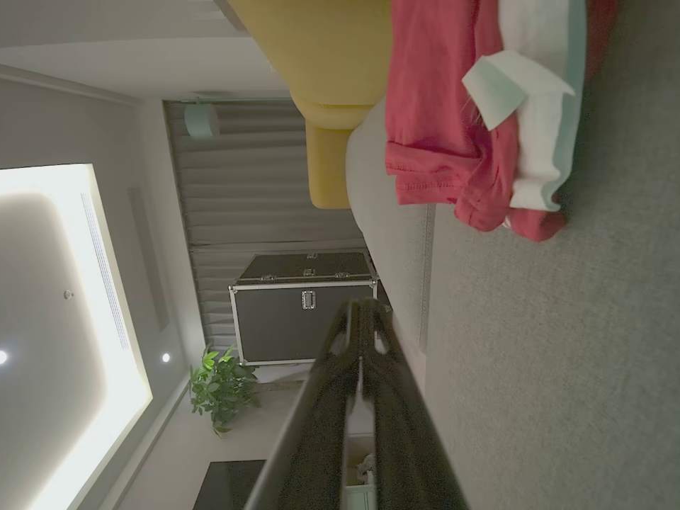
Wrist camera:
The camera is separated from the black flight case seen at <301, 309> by 281 cm.
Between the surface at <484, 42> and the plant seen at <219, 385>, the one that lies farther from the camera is the plant seen at <219, 385>.
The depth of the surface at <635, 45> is 12 cm.
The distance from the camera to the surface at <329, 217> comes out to 377 cm.
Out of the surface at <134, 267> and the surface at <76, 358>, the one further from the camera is the surface at <134, 267>.
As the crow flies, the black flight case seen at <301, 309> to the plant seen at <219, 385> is 122 cm.
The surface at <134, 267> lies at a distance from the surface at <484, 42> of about 377 cm.
